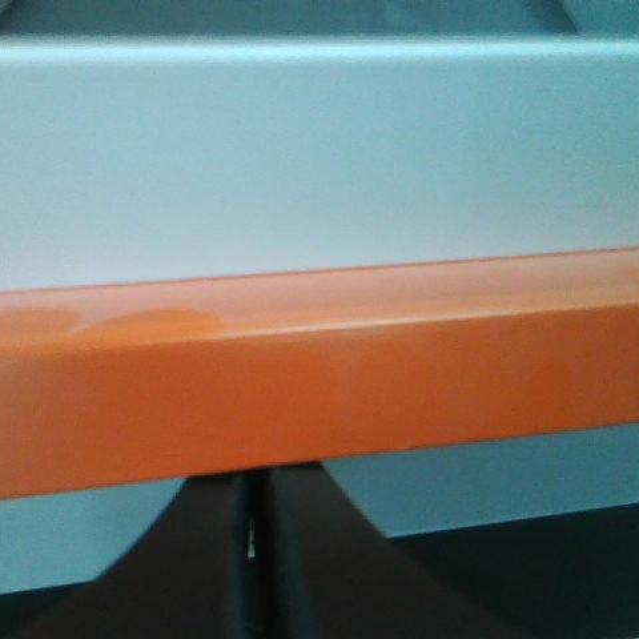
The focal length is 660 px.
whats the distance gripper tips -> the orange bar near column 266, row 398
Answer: About 3.6cm.
